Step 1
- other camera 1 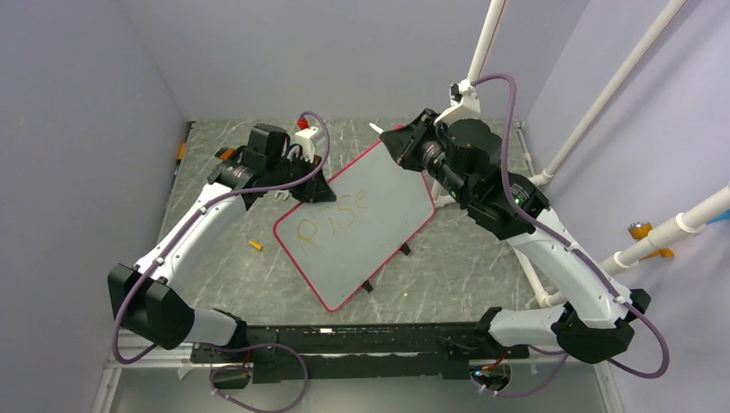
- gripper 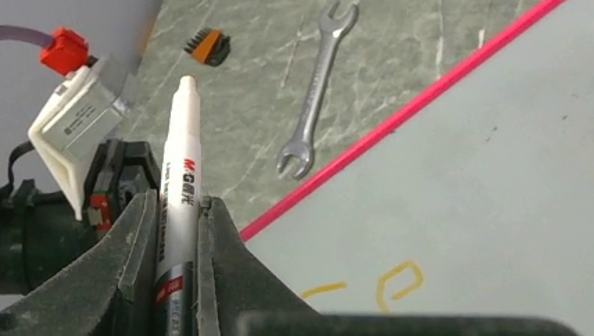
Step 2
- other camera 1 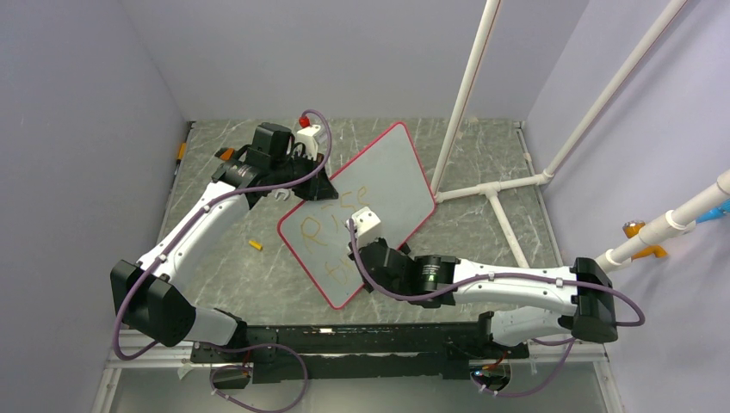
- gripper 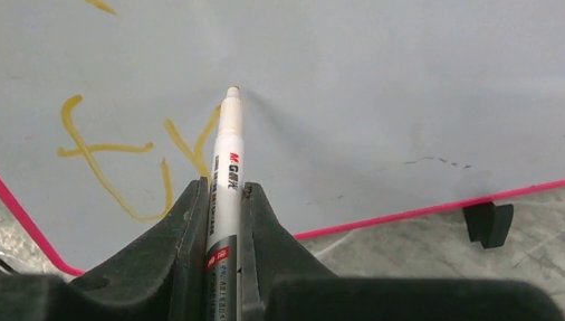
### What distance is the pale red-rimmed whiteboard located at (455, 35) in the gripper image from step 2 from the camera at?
0.201 m

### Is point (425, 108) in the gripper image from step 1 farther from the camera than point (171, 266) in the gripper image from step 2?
yes

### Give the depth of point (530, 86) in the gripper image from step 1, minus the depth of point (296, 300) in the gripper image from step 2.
0.291 m

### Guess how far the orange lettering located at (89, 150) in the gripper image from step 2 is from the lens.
0.201 m

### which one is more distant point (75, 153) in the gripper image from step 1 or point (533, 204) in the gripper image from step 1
point (533, 204) in the gripper image from step 1

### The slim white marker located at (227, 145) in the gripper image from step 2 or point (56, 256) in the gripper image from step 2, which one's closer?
the slim white marker located at (227, 145) in the gripper image from step 2

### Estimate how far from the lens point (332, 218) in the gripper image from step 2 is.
0.286 m

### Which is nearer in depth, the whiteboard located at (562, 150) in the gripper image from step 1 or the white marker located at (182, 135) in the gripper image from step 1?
the white marker

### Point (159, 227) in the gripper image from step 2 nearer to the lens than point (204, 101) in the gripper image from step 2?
yes

